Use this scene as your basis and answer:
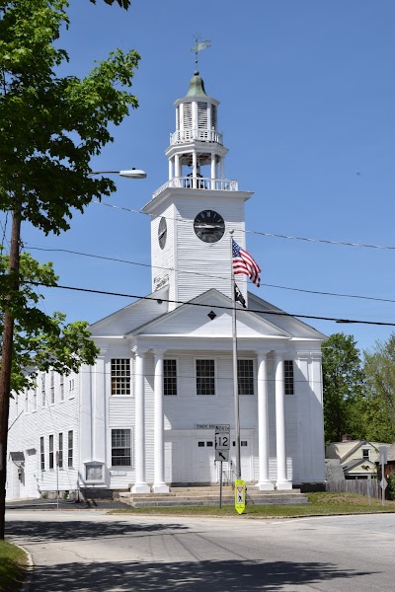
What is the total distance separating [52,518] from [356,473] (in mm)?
43836

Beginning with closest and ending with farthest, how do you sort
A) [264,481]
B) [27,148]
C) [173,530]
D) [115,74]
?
[27,148], [115,74], [173,530], [264,481]

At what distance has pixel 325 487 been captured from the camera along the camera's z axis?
50.1 m

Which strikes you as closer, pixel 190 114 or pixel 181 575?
pixel 181 575

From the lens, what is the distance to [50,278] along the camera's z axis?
30047 millimetres

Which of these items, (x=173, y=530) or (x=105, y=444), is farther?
(x=105, y=444)

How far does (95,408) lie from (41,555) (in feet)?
84.5

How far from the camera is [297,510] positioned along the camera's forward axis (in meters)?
37.7

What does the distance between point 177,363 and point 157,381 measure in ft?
8.38

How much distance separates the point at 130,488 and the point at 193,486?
3.00 metres

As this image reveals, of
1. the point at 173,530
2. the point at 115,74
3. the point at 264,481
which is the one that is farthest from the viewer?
the point at 264,481

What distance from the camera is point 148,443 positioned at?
46688 millimetres

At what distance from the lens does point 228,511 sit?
37500 millimetres

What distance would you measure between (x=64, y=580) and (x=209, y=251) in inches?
1363

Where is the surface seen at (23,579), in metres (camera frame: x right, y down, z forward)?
(-2.82, 4.60, 16.09)

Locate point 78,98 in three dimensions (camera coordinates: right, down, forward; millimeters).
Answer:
(-1901, -3164, 15867)

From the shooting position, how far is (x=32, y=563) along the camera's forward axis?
18.8 meters

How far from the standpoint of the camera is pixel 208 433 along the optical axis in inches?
1891

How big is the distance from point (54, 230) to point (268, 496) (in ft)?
100

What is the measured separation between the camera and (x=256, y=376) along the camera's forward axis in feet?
161

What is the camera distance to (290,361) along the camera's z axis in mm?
50406

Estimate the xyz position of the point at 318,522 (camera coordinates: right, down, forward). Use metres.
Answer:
(3.90, 7.30, 32.00)

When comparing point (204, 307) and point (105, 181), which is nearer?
point (105, 181)
